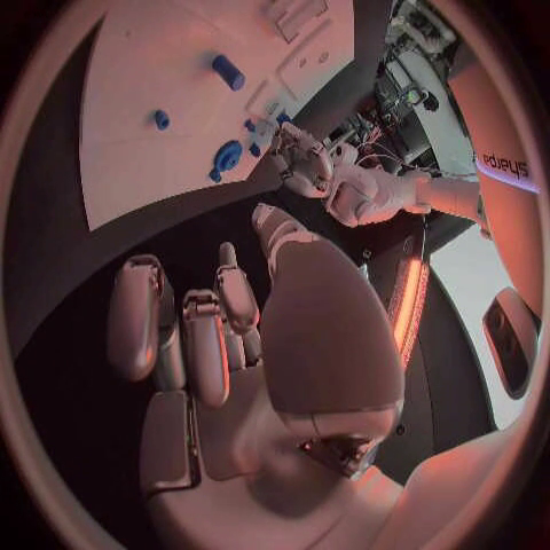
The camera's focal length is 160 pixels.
- Depth reading at the spot at (x=206, y=127) in meters? Roughly is fine. Just the number.
= 0.17
- Report the depth value at the spot at (x=224, y=164). Give it in meters. Roughly is fine. Just the number.
= 0.26
- Can you tell how far the spot at (x=403, y=268) is from the camera in meters? Roughly is fine. Just the number.
= 0.45
- Say how far the spot at (x=177, y=150) is from the spot at (x=224, y=164). Give it in meters. Roughly is fine. Just the number.
= 0.11
- i need the depth for the spot at (x=242, y=111)
Give it in meters. Roughly is fine. Just the number.
= 0.19
- How far back from the lens is the spot at (x=338, y=117) in meters? Roughly is fine. Just the number.
= 0.43
- Which is the far one, the spot at (x=177, y=150) or the spot at (x=203, y=189)?
= spot at (x=203, y=189)
